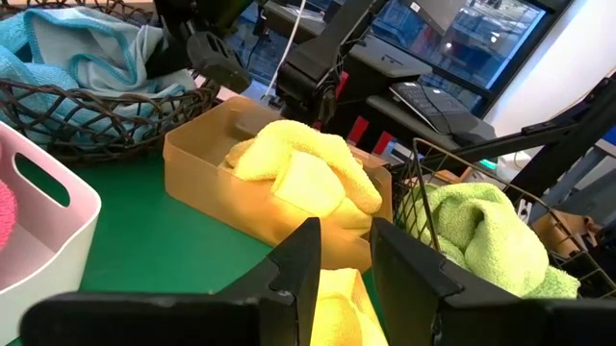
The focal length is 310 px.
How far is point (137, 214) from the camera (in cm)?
30.1
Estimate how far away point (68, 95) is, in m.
0.225
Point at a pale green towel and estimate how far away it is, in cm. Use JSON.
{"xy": [488, 241], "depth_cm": 26.8}
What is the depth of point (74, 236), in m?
0.179
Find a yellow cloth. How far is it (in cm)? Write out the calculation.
Location: (295, 157)
Opposite edges: (251, 139), (381, 202)
Apparent size = √((381 − 251)² + (202 − 139)²) = 144 px
True size ≈ 15.8 cm
Depth = focal length × true size ÷ apparent size = 310 × 15.8 ÷ 144 = 34.0 cm
